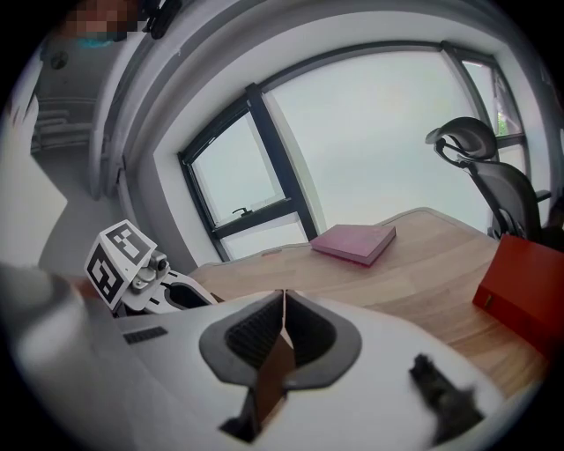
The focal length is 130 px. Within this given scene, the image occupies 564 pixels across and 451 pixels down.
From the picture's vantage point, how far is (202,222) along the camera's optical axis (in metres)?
1.14

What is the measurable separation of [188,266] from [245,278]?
971 mm

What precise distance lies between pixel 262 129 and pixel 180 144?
0.84 meters

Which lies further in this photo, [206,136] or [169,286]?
[206,136]

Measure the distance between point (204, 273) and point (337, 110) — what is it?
1316 millimetres

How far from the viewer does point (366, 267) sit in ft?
0.91

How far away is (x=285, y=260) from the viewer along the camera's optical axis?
49.1 cm

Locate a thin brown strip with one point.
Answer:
(272, 375)

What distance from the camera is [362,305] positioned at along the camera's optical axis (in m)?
0.19

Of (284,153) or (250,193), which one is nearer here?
(284,153)

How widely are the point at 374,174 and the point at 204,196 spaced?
4.643 ft

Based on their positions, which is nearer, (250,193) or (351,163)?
(351,163)

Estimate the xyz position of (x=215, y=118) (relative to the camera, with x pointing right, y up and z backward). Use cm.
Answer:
(-56.0, 86.4, -83.3)

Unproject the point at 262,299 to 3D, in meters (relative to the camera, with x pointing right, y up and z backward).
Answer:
(-0.016, -0.053, -0.086)

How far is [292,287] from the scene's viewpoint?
0.32 m

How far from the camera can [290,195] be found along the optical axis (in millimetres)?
836

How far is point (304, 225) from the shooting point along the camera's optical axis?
87.0cm

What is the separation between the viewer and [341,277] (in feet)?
0.94
